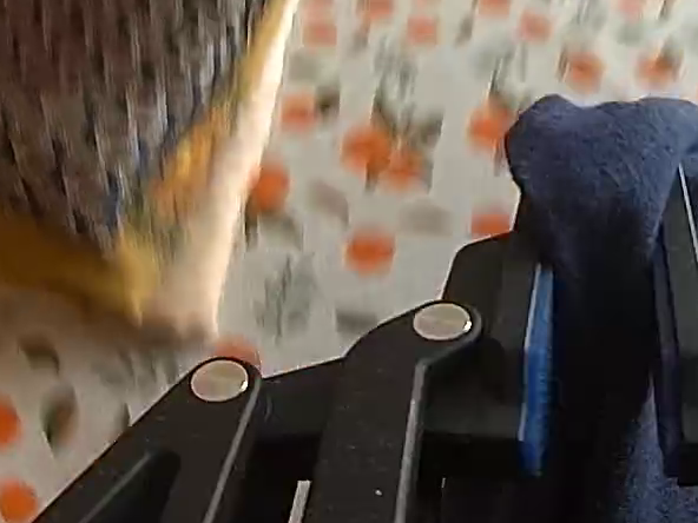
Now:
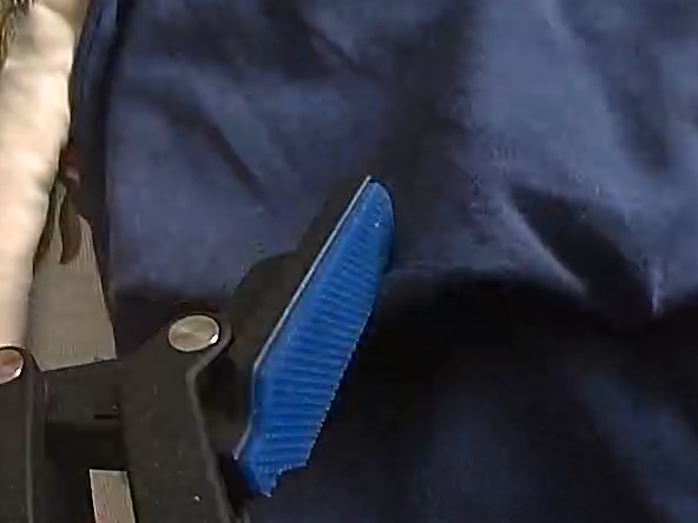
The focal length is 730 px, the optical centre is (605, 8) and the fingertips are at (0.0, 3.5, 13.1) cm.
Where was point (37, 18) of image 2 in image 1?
[240, 119]
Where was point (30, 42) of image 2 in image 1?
[241, 130]
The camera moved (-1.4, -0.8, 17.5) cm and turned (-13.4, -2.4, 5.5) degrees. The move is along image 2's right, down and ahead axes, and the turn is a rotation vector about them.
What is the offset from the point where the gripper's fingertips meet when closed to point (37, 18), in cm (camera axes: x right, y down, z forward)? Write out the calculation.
Match in image 1: (240, 119)
Lens distortion: too large to triangulate
Estimated depth ≈ 13.9 cm
Right of the camera ≈ -14.0 cm
Down from the camera ≈ 0.2 cm
From the fingertips = (right, down, depth) - fingertips = (-14.0, 0.2, 13.9) - (0.0, 3.5, 13.1) = (-14.0, -3.3, 0.8) cm
If I closed now, would that point be between the fingertips? no
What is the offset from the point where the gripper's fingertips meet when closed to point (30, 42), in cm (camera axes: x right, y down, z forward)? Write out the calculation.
Match in image 1: (241, 130)
Lens distortion: too large to triangulate
Estimated depth ≈ 13.4 cm
Right of the camera ≈ -13.7 cm
Down from the camera ≈ 0.8 cm
From the fingertips = (right, down, depth) - fingertips = (-13.7, 0.8, 13.4) - (0.0, 3.5, 13.1) = (-13.7, -2.7, 0.3) cm
If I closed now, would that point be between the fingertips? no
